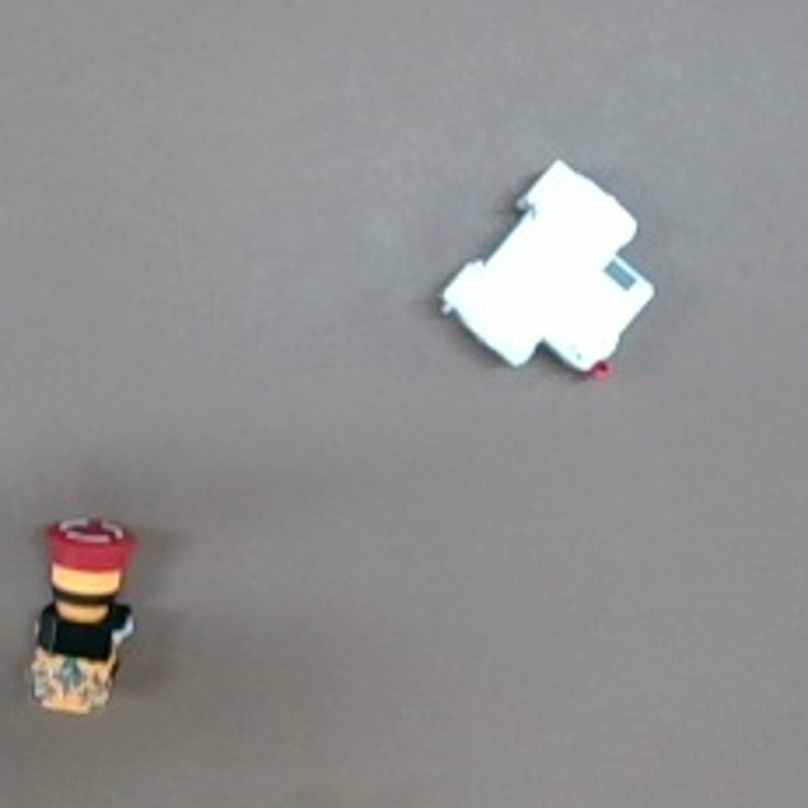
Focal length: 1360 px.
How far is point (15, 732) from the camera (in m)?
0.60
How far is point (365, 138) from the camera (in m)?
0.58
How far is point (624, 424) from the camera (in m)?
0.59
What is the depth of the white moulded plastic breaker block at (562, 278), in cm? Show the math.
Real size ≈ 7.7 cm
Opposite edges: (503, 354), (621, 206)
Apparent size = √((621 - 503)² + (354 - 206)²) = 189 px
Depth = focal length × real size / apparent size = 1360 × 7.7 / 189 = 55.4 cm
